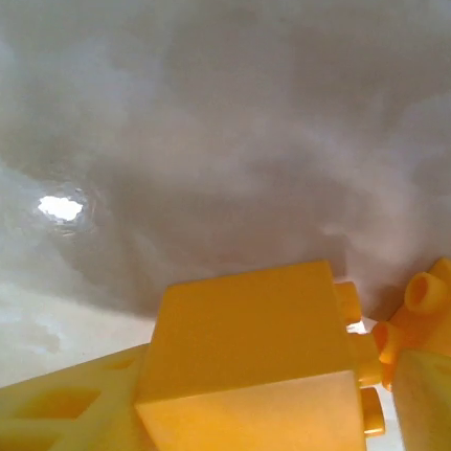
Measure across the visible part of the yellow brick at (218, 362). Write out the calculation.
Physical size ≈ 3.9 cm
Endpoints: (144, 362), (355, 362)
Apparent size = 355 - 144 = 211 px
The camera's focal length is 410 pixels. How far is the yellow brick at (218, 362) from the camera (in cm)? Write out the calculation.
Distance from the camera = focal length * physical size / apparent size = 410 * 3.9 / 211 = 7.6 cm
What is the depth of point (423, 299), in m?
0.091
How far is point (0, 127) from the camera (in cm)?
7.6
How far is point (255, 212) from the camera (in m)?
0.089
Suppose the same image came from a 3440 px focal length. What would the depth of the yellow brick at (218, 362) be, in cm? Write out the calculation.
Distance from the camera = focal length * physical size / apparent size = 3440 * 3.9 / 211 = 63.6 cm
